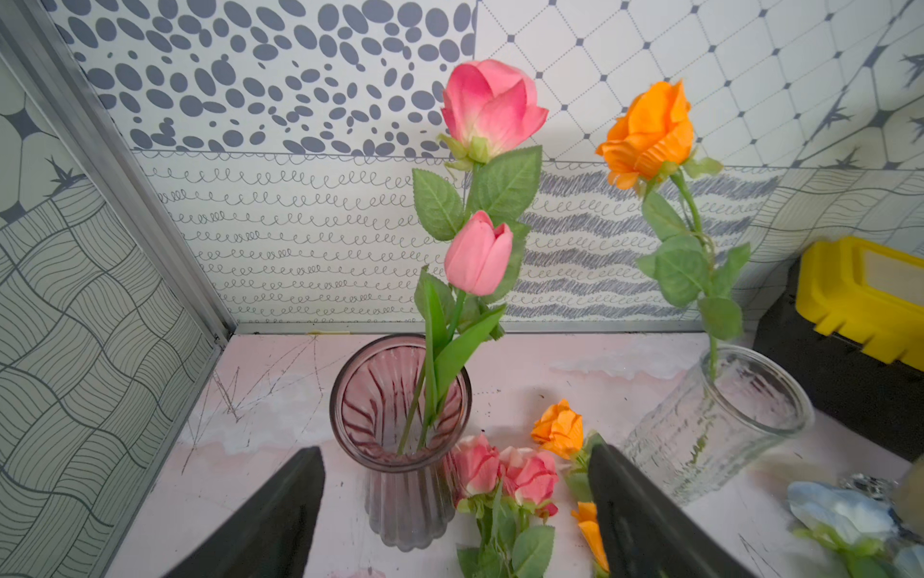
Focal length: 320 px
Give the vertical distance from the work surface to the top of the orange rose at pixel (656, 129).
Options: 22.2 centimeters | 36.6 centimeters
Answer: 36.6 centimeters
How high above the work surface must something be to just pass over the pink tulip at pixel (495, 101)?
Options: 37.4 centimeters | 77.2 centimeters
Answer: 37.4 centimeters
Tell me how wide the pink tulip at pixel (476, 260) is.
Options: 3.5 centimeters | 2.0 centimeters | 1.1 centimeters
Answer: 3.5 centimeters
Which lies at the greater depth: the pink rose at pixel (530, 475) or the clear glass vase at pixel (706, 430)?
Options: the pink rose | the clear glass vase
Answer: the pink rose
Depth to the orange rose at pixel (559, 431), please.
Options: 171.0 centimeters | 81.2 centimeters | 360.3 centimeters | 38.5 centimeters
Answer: 38.5 centimeters
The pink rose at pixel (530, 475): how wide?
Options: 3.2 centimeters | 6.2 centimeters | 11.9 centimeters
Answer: 6.2 centimeters
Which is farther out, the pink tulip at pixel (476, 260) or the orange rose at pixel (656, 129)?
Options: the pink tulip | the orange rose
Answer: the orange rose
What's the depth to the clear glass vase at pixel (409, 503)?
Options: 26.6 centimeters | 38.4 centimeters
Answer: 26.6 centimeters
